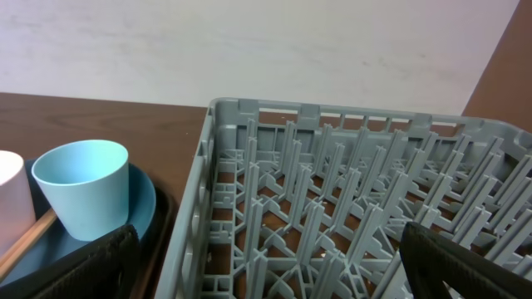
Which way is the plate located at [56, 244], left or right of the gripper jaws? Left
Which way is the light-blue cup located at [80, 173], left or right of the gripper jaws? Left
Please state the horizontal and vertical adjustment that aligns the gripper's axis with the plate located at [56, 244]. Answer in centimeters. 20.6 centimeters left, 12.5 centimeters down
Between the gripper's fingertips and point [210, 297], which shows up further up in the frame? The gripper's fingertips
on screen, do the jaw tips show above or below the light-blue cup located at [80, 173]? Below
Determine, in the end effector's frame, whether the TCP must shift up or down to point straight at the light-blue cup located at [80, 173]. Down
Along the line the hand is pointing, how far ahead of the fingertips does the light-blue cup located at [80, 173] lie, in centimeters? About 16.9 centimeters
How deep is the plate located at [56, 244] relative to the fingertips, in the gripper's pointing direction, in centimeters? About 12.7 centimeters
